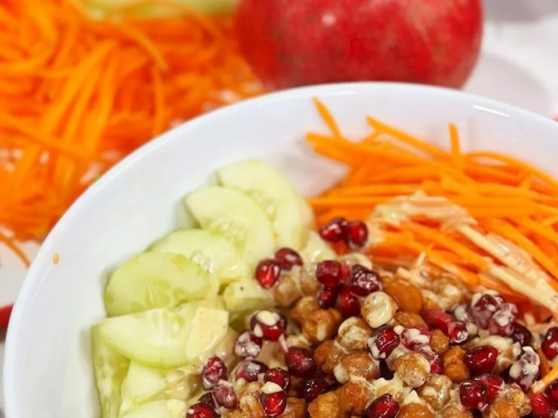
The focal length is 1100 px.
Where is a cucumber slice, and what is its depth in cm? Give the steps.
Pixel: (167, 335)
Endpoints: (104, 341), (226, 327)
Size in pixels = √((226 - 104)² + (341 - 327)²) = 123 px
Actual size ≈ 4.2 cm
Depth = focal length × actual size / size in pixels = 1100 × 4.2 / 123 = 37.6 cm
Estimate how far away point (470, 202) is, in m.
0.409
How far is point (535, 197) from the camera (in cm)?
40.8
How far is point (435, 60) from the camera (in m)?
0.458
